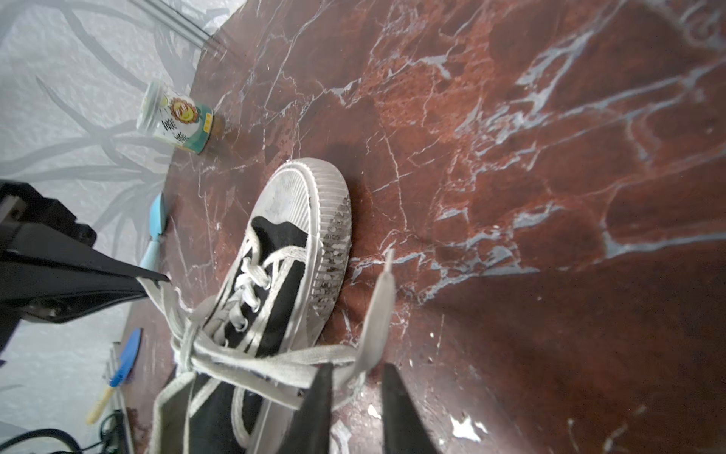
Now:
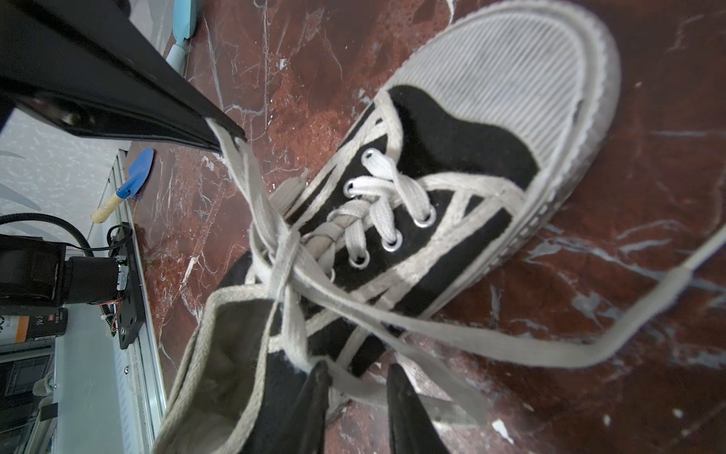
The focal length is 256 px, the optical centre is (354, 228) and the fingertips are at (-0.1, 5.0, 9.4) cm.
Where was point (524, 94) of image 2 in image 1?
[290, 203]
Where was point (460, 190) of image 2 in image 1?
[274, 260]
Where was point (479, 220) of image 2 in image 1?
[285, 272]
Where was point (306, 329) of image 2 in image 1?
[212, 382]
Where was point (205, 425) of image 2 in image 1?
out of view
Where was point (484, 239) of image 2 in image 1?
[294, 280]
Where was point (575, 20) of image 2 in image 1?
[299, 165]
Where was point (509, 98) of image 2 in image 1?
[286, 207]
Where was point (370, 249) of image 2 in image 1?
[247, 317]
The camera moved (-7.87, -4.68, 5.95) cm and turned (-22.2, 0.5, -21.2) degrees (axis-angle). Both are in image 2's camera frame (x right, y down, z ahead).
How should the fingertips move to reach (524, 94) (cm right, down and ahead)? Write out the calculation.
In image 1: (290, 203)
Lens distortion: small
Corrected for the turn = (290, 203) rotated by (22.2, -0.5, 21.2) degrees = (314, 69)
Disparity in x = 314 - 524 = -210 px
Pixels from centre = 314 - 354 = -40 px
Depth = (focal length * move right - pixels from centre * move ahead) / disparity = (256 * (-7.87) - (-40) * 5.95) / (-210) = (-2014.72 - (-238)) / (-210) = -1776.72 / (-210) = 8.5 cm
Right of the camera ~ 5.6 cm
Down from the camera ~ -4.1 cm
Offset = (right, down, depth) - fingertips = (5.6, -4.1, 8.5) - (-0.1, 5.0, 9.4) = (5.7, -9.1, -0.9) cm
Would closing now pinch that exact spot? no
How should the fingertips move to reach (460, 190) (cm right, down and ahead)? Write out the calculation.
In image 1: (274, 260)
Lens distortion: small
Corrected for the turn = (274, 260) rotated by (22.2, -0.5, 21.2) degrees = (280, 127)
Disparity in x = 280 - 460 = -180 px
Pixels from centre = 280 - 354 = -74 px
Depth = (focal length * move right - pixels from centre * move ahead) / disparity = (256 * (-7.87) - (-74) * 5.95) / (-180) = (-2014.72 - (-440.3)) / (-180) = -1574.42 / (-180) = 8.7 cm
Right of the camera = (x - centre x) * depth / focal length = (460 - 354) * 8.7 / 256 = 3.6 cm
Down from the camera = (y - centre y) * depth / focal length = (190 - 228) * 8.7 / 256 = -1.3 cm
Offset = (right, down, depth) - fingertips = (3.6, -1.3, 8.7) - (-0.1, 5.0, 9.4) = (3.7, -6.3, -0.7) cm
Would closing now pinch that exact spot? no
